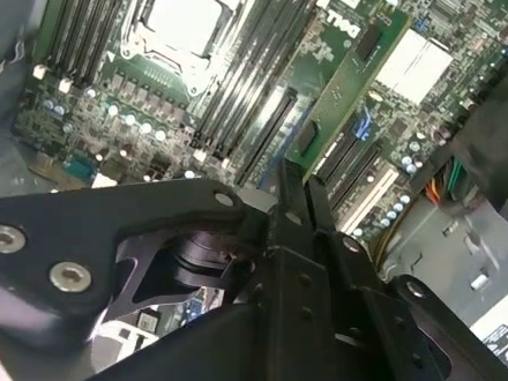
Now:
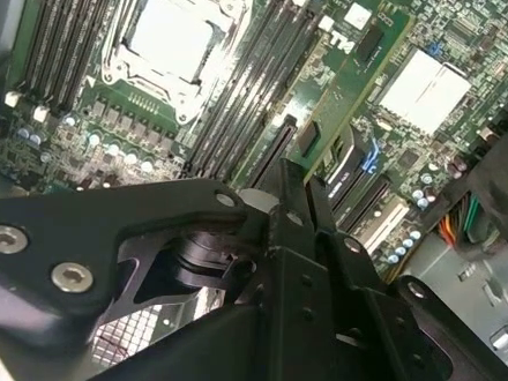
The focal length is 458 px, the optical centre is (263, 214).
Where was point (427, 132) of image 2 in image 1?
[414, 102]
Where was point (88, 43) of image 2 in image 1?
[109, 21]
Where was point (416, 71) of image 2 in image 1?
[403, 45]
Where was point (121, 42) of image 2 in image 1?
[139, 19]
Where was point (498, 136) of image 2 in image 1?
[477, 105]
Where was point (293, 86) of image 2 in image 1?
[293, 59]
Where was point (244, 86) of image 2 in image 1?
[249, 60]
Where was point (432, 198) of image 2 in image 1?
[419, 164]
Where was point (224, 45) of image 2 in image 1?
[232, 23]
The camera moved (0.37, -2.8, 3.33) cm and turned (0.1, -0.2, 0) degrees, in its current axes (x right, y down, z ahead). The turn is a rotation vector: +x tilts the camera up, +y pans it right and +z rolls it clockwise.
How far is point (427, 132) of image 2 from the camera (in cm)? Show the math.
Same point in image 1: (414, 102)
Lens distortion: small
Without the rotation = (414, 102) rotated by (-0.1, 0.2, 0) degrees = (416, 103)
Shift in y = 103 − 132 = -29 px
Pixels from centre = 103 − 214 = -111 px
Depth = (focal length × move down − pixels from centre × move ahead) ÷ shift = (458 × (-2.8) − (-111) × 3.33) ÷ (-29) = (-1282.4 − (-369.63)) ÷ (-29) = -912.77 ÷ (-29) = 31.5 cm
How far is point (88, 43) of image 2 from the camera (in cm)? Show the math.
Same point in image 1: (109, 21)
Lens distortion: small
Without the rotation = (109, 21) rotated by (-0.1, 0.2, 0) degrees = (111, 22)
Shift in x = 111 − 88 = 23 px
Pixels from centre = 111 − 263 = -152 px
Depth = (focal length × move right − pixels from centre × move ahead) ÷ shift = (458 × 0.37 − (-152) × 3.33) ÷ 23 = (169.46 − (-506.16)) ÷ 23 = 675.62 ÷ 23 = 29.4 cm
